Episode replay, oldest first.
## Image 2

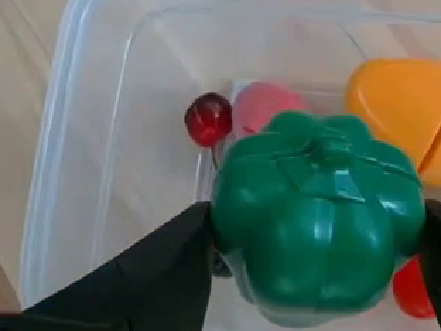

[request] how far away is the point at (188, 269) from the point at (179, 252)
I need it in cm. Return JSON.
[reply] {"answer_cm": 0.6}
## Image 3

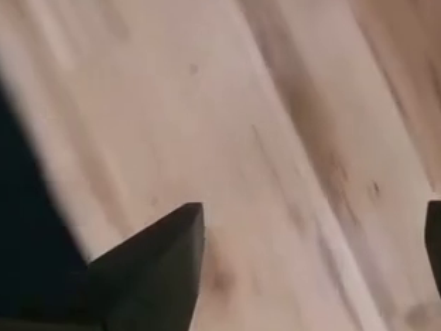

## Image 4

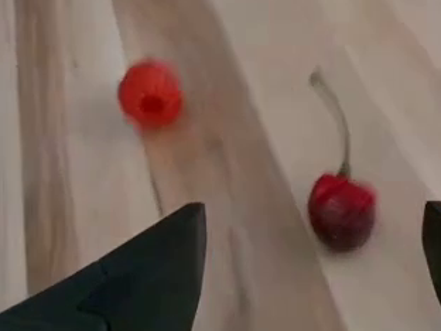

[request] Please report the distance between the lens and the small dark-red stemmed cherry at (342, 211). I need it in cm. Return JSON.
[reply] {"answer_cm": 13.4}
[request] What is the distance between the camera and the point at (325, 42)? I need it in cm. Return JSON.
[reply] {"answer_cm": 18.6}
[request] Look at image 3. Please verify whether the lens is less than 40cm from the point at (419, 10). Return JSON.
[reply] {"answer": true}
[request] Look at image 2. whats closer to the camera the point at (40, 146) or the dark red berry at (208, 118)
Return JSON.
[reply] {"answer": "point at (40, 146)"}
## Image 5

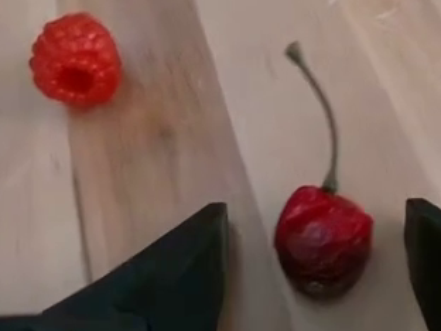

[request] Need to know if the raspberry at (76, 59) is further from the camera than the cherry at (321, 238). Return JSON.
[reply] {"answer": true}
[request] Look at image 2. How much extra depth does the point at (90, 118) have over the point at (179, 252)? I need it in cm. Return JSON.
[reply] {"answer_cm": 6.9}
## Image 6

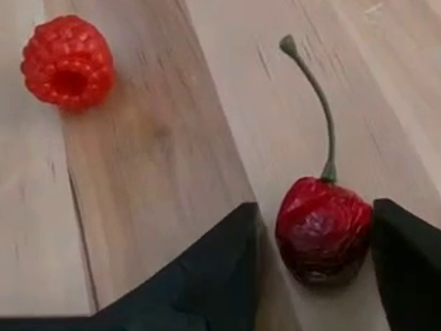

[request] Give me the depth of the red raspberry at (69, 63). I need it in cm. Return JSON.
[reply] {"answer_cm": 12.1}
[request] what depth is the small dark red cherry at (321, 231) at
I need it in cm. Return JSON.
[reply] {"answer_cm": 9.6}
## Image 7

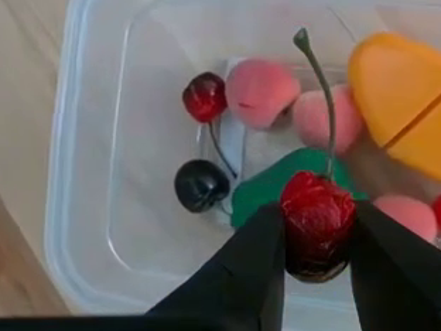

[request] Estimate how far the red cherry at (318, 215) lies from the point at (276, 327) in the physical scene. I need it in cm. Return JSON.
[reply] {"answer_cm": 2.8}
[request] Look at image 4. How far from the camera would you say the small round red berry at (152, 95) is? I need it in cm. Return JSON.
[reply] {"answer_cm": 16.3}
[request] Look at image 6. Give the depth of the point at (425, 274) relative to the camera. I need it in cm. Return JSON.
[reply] {"answer_cm": 7.2}
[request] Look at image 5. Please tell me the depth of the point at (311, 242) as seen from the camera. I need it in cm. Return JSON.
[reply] {"answer_cm": 9.6}
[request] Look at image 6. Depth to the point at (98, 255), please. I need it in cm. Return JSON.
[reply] {"answer_cm": 11.5}
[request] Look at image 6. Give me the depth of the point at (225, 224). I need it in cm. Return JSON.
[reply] {"answer_cm": 9.3}
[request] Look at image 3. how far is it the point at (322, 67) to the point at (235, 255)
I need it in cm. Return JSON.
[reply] {"answer_cm": 9.4}
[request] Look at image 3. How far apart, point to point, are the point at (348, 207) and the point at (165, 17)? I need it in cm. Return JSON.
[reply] {"answer_cm": 11.7}
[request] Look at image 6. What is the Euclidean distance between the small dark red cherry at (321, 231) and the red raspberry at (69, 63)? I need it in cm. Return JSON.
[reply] {"answer_cm": 7.5}
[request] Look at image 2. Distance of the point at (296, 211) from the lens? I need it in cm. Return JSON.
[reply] {"answer_cm": 8.8}
